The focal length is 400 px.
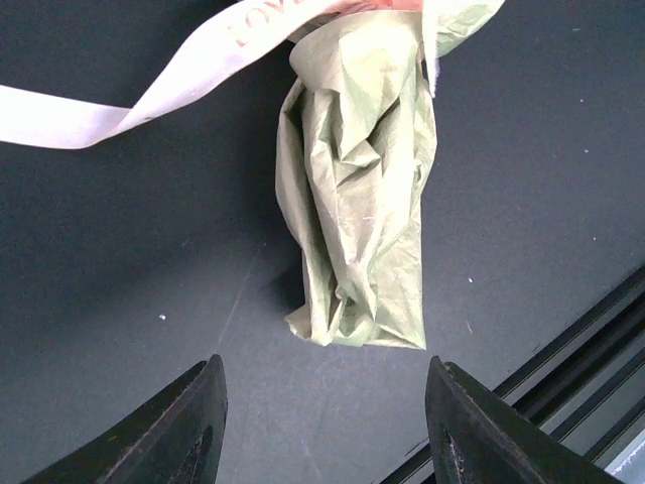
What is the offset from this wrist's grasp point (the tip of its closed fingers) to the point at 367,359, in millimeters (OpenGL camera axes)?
(23, -30, -121)

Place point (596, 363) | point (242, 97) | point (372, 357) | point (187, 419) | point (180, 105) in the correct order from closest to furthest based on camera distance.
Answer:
point (187, 419)
point (180, 105)
point (242, 97)
point (372, 357)
point (596, 363)

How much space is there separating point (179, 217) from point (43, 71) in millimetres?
85

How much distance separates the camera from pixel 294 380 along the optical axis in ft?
0.668

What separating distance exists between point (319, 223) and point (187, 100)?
81 millimetres

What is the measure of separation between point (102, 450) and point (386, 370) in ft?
0.600

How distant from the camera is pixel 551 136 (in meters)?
0.260

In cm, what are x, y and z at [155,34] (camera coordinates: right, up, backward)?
(-7.9, 9.9, -18.4)

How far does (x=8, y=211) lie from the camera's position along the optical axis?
16.6 cm

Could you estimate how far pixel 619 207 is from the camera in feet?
0.916

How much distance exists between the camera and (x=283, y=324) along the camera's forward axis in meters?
0.202

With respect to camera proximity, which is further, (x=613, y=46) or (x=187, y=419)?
(x=613, y=46)

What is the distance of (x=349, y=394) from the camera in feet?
0.698

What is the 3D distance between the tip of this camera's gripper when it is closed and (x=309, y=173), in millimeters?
78

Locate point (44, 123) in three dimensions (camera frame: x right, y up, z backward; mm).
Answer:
(-122, 53, -170)

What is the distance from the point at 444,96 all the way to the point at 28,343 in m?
0.247

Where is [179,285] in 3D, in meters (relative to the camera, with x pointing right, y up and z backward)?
(-0.068, -0.019, -0.187)

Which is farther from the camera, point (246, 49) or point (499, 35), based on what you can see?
point (499, 35)

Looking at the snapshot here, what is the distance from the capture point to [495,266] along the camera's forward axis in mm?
245

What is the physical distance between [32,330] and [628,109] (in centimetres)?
39.0

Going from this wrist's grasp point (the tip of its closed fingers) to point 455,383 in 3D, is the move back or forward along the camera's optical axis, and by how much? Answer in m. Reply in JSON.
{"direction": "back", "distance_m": 0.019}

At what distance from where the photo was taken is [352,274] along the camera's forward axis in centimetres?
14.6

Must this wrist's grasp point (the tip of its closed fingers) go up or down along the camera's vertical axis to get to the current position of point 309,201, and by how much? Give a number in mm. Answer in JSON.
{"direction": "up", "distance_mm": 50}

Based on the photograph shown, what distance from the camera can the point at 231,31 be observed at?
15.2cm

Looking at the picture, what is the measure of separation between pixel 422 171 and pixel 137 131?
0.139 m

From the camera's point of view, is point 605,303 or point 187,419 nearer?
point 187,419

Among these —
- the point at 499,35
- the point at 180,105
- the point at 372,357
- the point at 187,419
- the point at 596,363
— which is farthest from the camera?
the point at 596,363
